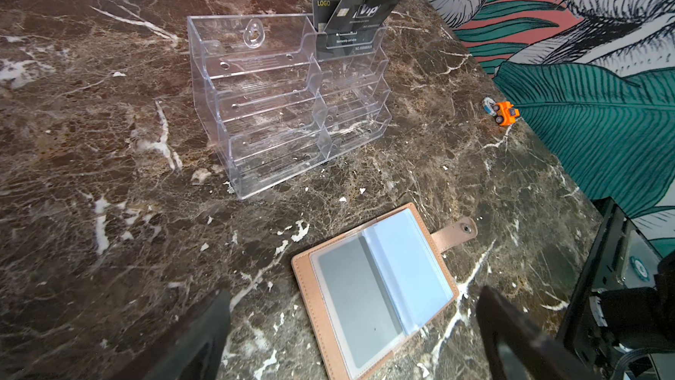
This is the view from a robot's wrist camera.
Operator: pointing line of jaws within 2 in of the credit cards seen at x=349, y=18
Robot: No
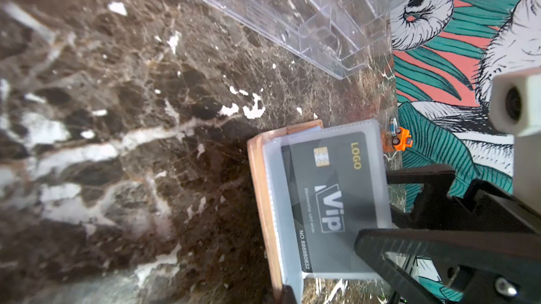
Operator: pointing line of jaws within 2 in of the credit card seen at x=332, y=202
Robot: Yes
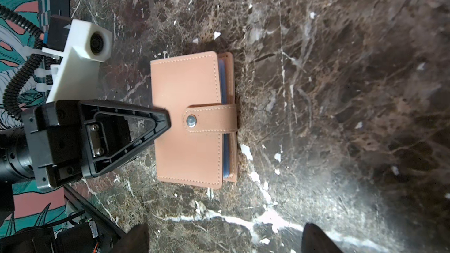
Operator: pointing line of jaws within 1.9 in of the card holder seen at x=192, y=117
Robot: Yes
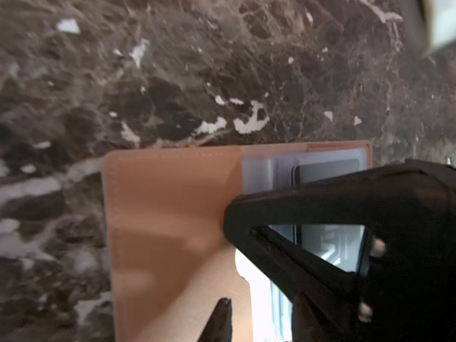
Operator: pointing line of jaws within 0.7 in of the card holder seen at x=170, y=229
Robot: No
